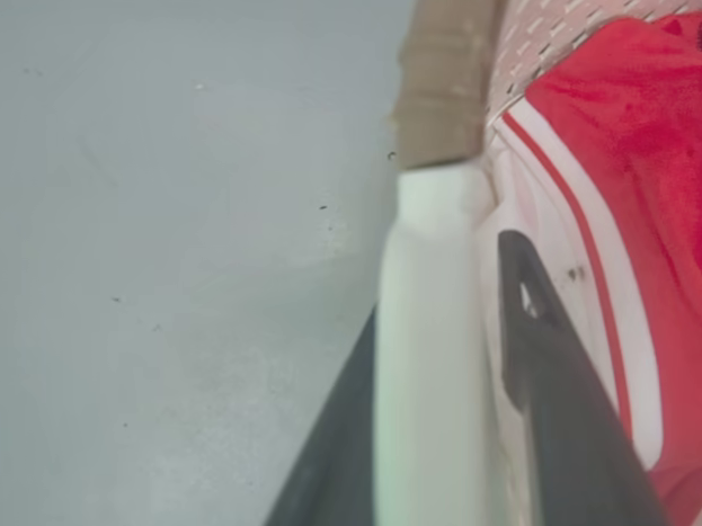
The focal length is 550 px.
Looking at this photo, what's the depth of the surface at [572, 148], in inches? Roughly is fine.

8 in

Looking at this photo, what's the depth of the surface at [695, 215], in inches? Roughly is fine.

7 in

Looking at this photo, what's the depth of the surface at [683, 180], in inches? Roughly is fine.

7 in

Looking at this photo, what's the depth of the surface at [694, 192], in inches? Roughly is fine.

7 in

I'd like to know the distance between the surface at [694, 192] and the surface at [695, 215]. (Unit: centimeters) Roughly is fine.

1 cm

